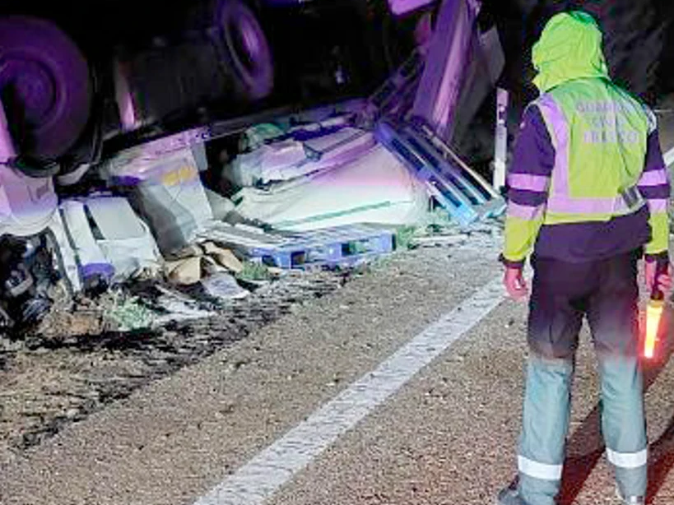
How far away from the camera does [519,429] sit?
178 inches

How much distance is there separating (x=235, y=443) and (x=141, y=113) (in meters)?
3.57

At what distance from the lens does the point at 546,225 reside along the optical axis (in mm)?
3622

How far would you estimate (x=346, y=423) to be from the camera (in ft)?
15.0

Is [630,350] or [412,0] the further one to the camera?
[412,0]

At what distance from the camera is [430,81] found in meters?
9.09

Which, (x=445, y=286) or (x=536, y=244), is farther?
(x=445, y=286)

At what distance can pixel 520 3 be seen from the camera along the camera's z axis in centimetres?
1694

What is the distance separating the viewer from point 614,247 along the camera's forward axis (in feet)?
11.9

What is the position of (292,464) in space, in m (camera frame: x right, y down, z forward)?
(-0.17, 0.78, 4.17)

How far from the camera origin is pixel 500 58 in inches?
402

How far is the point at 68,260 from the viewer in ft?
20.7

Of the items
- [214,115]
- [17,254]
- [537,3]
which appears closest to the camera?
[17,254]

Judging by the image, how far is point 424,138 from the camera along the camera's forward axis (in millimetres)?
8701

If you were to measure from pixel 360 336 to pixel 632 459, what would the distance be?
2168mm

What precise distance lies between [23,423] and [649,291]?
8.39 feet

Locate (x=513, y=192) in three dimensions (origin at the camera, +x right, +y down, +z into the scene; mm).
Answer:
(553, -189, 3553)

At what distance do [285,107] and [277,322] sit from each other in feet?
10.8

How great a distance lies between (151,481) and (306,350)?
1.63m

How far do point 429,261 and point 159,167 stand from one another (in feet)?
6.16

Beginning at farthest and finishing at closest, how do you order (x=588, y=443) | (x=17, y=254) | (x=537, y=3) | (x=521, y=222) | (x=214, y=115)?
(x=537, y=3) > (x=214, y=115) > (x=17, y=254) > (x=588, y=443) > (x=521, y=222)

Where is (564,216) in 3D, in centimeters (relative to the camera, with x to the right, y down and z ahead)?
(71, -11, 358)
